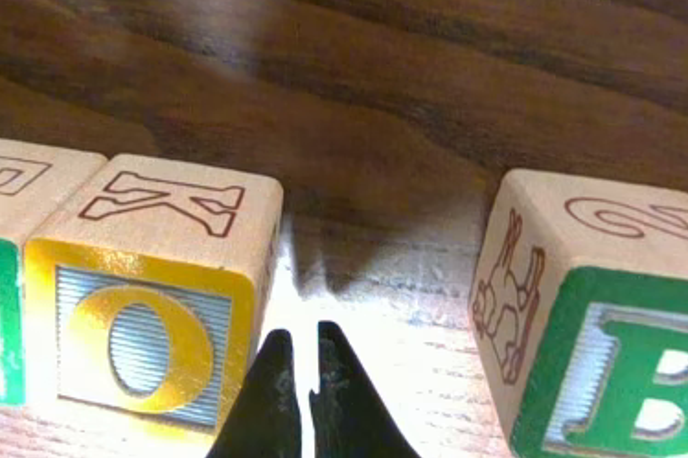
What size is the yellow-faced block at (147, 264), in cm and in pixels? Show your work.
Physical size ≈ 3.8 cm
Edges: (127, 409), (163, 160)
Size in the image = √((163 - 127)² + (409 - 160)²) = 252 px
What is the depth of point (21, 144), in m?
0.102
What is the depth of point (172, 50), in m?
0.094
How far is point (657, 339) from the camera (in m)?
0.068
